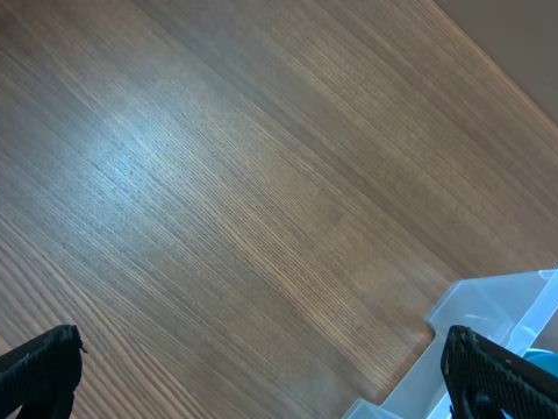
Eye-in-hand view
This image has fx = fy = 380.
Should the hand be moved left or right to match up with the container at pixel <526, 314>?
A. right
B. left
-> A.
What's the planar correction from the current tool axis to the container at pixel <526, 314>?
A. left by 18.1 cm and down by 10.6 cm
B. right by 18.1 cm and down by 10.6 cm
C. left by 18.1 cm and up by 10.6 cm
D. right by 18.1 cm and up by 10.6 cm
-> B.
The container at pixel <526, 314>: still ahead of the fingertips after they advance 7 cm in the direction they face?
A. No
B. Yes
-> B.
